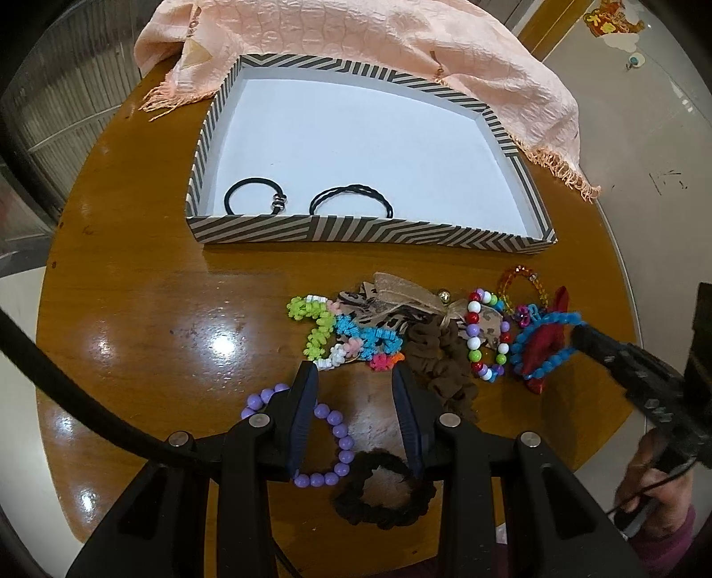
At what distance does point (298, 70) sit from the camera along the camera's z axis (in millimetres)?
222

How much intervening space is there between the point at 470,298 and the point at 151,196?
26.8cm

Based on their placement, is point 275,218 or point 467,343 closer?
point 275,218

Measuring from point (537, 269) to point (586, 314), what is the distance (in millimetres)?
117

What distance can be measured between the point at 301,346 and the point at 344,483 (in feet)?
0.315

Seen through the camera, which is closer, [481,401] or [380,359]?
[380,359]

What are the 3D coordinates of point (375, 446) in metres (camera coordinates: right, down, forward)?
(0.013, 0.098, 0.162)

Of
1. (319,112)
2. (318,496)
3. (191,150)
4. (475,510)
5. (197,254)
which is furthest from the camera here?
(319,112)

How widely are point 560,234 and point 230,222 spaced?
1.282 ft

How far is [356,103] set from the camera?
0.246 m

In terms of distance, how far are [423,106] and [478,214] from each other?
171 mm

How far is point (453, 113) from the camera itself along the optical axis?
0.976ft

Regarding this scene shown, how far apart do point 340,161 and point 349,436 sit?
0.213 metres

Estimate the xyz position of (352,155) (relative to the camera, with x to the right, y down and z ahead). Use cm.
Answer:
(-0.4, -12.8, 22.1)

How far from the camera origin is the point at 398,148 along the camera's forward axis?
0.240 meters

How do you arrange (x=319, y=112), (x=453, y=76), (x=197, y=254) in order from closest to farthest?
(x=197, y=254), (x=319, y=112), (x=453, y=76)

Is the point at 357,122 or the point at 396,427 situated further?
the point at 357,122

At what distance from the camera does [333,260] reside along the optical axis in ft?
0.628

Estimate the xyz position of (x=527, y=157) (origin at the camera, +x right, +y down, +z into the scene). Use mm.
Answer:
(275, -228, 334)

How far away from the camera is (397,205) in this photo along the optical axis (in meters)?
0.218

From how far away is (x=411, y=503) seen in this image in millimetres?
151

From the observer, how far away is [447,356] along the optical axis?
0.181m

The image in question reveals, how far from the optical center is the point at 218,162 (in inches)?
7.21
